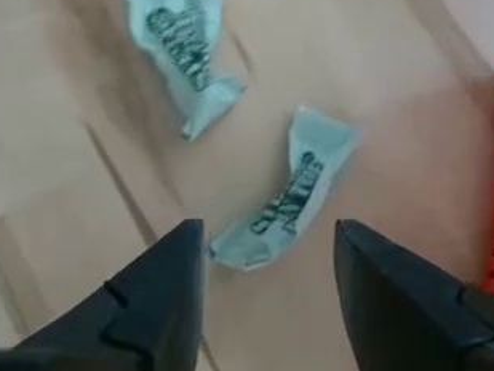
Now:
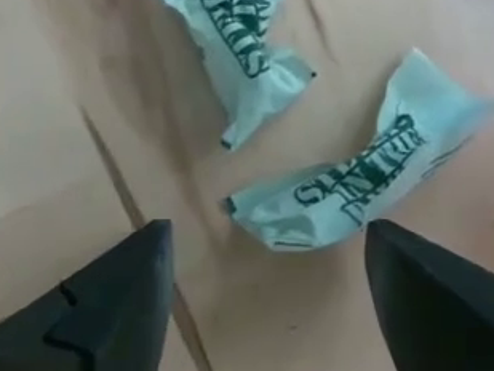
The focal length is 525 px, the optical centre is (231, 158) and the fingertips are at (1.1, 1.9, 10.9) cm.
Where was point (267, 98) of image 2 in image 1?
[212, 104]
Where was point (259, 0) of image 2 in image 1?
[202, 42]
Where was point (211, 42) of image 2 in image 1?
[171, 70]
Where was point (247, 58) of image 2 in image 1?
[195, 79]
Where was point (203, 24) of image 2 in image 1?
[165, 59]
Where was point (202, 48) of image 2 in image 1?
[165, 76]
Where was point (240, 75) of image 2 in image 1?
[191, 91]
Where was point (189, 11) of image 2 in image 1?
[155, 52]
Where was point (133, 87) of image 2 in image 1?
[119, 105]
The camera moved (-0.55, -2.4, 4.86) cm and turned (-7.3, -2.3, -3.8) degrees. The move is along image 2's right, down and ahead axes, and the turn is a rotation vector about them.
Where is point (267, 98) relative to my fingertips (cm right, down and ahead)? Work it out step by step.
In image 1: (212, 104)
Lens distortion: small
Corrected for the turn = (212, 104) rotated by (7.3, 2.3, 3.8) degrees = (239, 35)
Disparity in y = 35 - 98 = -63 px
Pixels from centre = 35 - 158 = -123 px
Depth = (focal length * move down - pixels from centre * move ahead) / disparity = (525 * (-2.4) - (-123) * 4.86) / (-63) = (-1260 - (-597.78)) / (-63) = -662.22 / (-63) = 10.5 cm
Right of the camera = (x - centre x) * depth / focal length = (267 - 231) * 10.5 / 525 = 0.7 cm
Down from the camera = (y - centre y) * depth / focal length = (98 - 158) * 10.5 / 525 = -1.2 cm
Offset = (right, down, depth) - fingertips = (0.7, -1.2, 10.5) - (1.1, 1.9, 10.9) = (-0.4, -3.1, -0.4) cm
Between the fingers? no
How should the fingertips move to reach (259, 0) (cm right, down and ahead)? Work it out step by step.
In image 1: (202, 42)
Lens distortion: small
Corrected for the turn = (202, 42) rotated by (7.3, 2.3, 3.8) degrees = (233, -31)
Disparity in y = -31 - 0 = -31 px
Pixels from centre = -31 - 158 = -189 px
Depth = (focal length * move down - pixels from centre * move ahead) / disparity = (525 * (-2.4) - (-189) * 4.86) / (-31) = (-1260 - (-918.54)) / (-31) = -341.46 / (-31) = 11.0 cm
Right of the camera = (x - centre x) * depth / focal length = (259 - 231) * 11.0 / 525 = 0.6 cm
Down from the camera = (y - centre y) * depth / focal length = (0 - 158) * 11.0 / 525 = -3.3 cm
Offset = (right, down, depth) - fingertips = (0.6, -3.3, 11.0) - (1.1, 1.9, 10.9) = (-0.5, -5.2, 0.1) cm
Between the fingers? no
